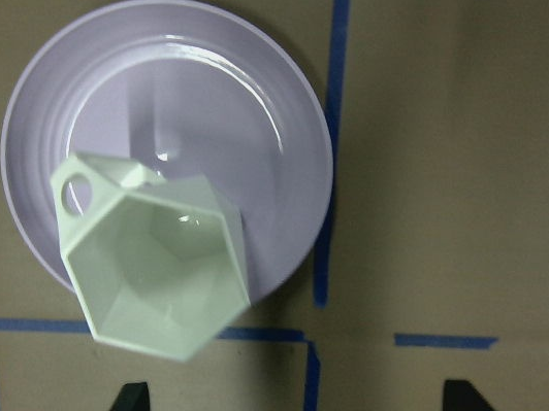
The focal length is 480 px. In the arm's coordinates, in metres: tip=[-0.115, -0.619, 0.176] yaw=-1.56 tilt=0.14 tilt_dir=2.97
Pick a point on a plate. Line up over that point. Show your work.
Plate: pixel (172, 84)
Where the gripper would land: (286, 245)
Error right in the picture ≈ -0.072 m
Error up in the picture ≈ 0.104 m
Picture right, in the arm's axes = (cos(yaw), sin(yaw)) = (cos(-1.56), sin(-1.56)) = (0.011, -1.000)
Picture up, in the arm's axes = (-sin(yaw), cos(yaw)) = (1.000, 0.011)
Move = error right · picture right + error up · picture up = -0.072 · (0.011, -1.000) + 0.104 · (1.000, 0.011) = (0.103, 0.073) m
Goal = tip + move = (-0.115, -0.619) + (0.103, 0.073) = (-0.012, -0.546) m
Distance to move = √(0.103² + 0.073²) = 0.126 m
Lined up before moving (within 0.02 m)? 0.126 ≥ 0.02, so no
